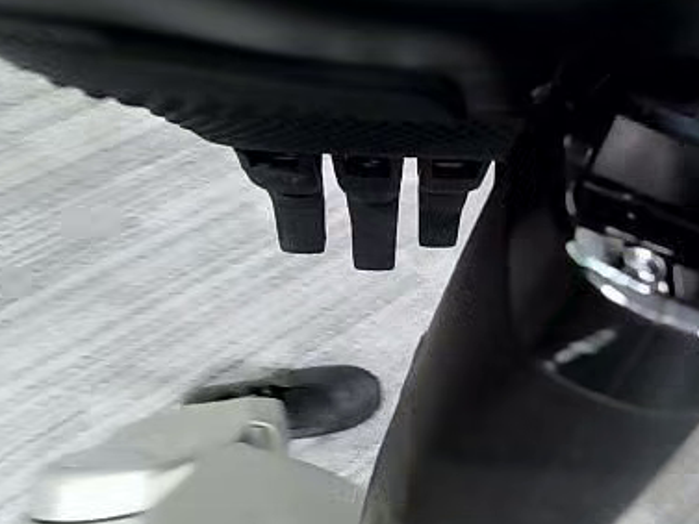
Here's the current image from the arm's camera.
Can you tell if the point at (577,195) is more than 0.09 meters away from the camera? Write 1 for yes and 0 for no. 0
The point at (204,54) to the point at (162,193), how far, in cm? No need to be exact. The distance is about 56 centimeters.
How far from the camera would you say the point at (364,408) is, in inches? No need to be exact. Approximately 22 inches.
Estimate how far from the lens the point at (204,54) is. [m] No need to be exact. 0.07 meters or so.
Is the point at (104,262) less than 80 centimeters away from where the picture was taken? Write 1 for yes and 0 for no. 1
